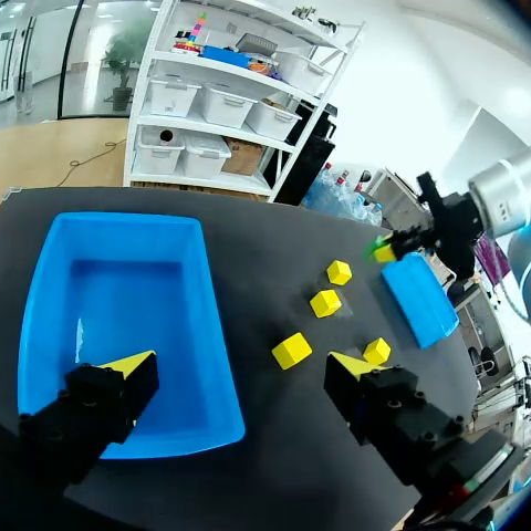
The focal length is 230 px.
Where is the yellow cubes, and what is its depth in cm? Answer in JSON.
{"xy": [293, 350], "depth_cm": 24.8}
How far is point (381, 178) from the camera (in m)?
2.282
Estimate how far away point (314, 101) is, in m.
1.156
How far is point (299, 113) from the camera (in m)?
1.469
